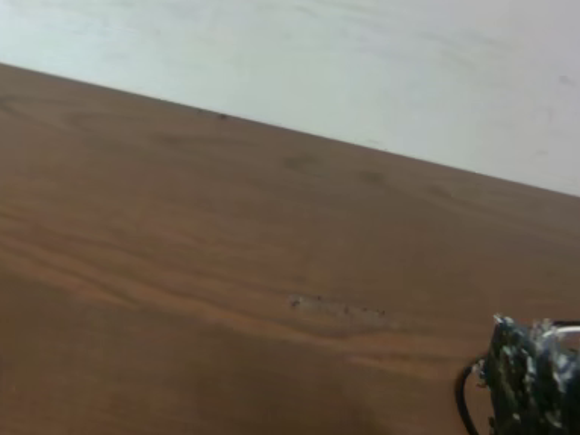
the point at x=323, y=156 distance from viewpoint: 56.0 centimeters
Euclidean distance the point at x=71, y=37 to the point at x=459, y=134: 47.7 centimeters
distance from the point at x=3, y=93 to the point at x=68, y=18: 11.8 centimeters
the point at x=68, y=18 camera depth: 54.4 centimeters
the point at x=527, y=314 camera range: 41.3 centimeters
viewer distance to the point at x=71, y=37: 55.5 centimeters
